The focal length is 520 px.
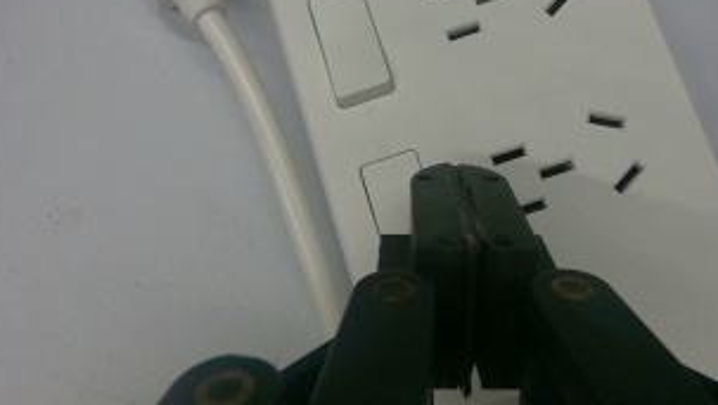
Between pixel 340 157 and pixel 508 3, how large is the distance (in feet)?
0.175

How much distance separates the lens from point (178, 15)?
15.9 cm

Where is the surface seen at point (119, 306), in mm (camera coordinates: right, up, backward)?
(-67, -29, -153)

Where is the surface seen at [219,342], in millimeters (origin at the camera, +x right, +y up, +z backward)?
(-38, -38, -147)

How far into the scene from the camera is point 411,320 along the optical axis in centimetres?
6.5

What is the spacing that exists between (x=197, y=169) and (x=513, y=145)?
90 millimetres

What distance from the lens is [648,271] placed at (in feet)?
0.343

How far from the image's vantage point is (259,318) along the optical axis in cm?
14.5

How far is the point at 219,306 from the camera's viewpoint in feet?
0.484

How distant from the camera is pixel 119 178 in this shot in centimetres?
15.7

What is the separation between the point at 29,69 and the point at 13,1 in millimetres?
24

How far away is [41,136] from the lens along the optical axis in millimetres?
163

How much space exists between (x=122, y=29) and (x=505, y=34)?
0.384 feet

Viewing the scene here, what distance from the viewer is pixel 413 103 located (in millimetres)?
117

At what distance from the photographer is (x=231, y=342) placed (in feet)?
0.479

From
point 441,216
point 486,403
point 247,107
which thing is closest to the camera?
point 441,216

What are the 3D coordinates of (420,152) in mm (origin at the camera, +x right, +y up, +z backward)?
(14, 11, -116)

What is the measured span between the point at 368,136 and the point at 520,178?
0.036m

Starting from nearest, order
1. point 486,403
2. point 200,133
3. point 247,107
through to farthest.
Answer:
point 486,403 < point 247,107 < point 200,133

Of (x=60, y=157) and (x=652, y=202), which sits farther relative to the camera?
(x=60, y=157)

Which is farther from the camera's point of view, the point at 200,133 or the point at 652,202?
the point at 200,133

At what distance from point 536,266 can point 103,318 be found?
12.9 cm

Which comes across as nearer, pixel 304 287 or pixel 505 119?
pixel 505 119
